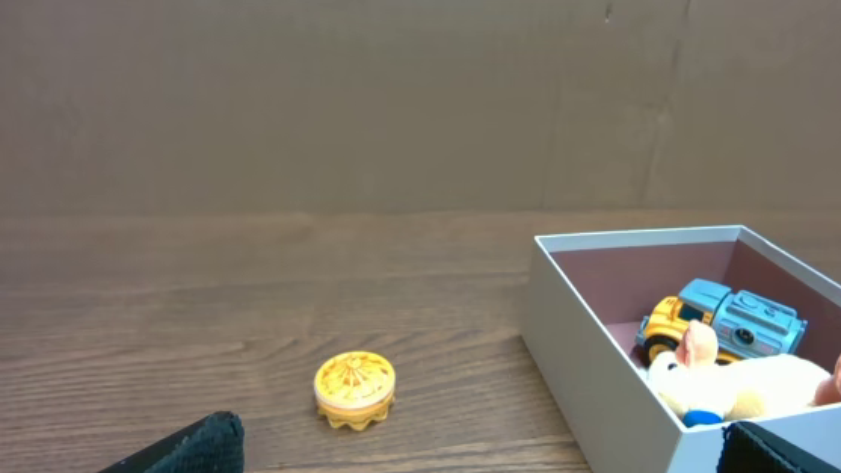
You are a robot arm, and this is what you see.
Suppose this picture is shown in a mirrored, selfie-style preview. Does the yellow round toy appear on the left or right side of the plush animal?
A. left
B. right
B. right
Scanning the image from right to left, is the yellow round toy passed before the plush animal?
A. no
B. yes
A. no
